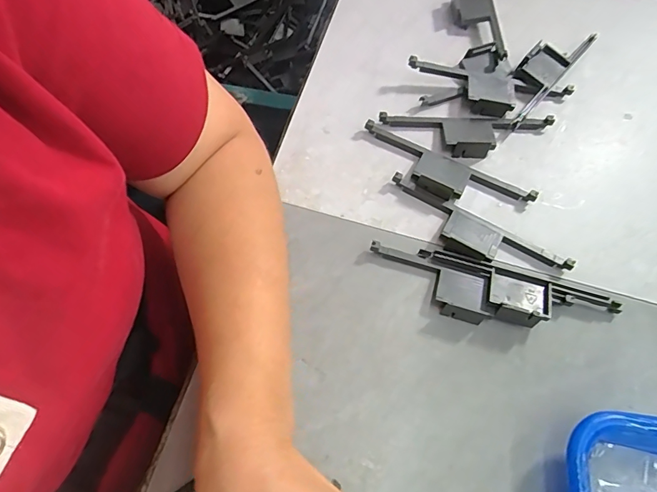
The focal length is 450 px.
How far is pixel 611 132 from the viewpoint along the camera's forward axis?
1.233 ft

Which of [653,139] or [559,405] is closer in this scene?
[559,405]

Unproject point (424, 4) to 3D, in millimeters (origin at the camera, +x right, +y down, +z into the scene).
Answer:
(94, -235, 439)

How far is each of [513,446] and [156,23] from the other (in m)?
0.310

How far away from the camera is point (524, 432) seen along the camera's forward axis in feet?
0.913

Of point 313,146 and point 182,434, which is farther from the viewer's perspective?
point 313,146

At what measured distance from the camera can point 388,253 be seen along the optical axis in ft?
1.060

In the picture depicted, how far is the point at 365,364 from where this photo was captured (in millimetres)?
291

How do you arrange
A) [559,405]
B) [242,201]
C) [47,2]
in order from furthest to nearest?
[559,405] > [242,201] > [47,2]

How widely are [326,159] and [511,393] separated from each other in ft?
0.690

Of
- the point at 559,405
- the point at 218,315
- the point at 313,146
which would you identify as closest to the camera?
the point at 218,315

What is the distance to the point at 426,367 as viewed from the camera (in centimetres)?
29.1

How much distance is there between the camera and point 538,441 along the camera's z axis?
0.911 feet

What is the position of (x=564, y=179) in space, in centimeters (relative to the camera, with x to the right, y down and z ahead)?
(18.5, -5.2, 35.5)

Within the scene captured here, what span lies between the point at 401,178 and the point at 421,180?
0.048 ft

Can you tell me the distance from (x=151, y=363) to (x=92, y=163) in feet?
0.521

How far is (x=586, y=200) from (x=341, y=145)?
0.641 ft

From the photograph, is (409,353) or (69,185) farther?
(409,353)

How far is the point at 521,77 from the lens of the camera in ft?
1.262

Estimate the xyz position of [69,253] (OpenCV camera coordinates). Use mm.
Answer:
(-104, 3, 182)

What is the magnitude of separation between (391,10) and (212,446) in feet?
1.338

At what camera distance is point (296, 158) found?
1.156 feet

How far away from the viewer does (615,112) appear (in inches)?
15.28
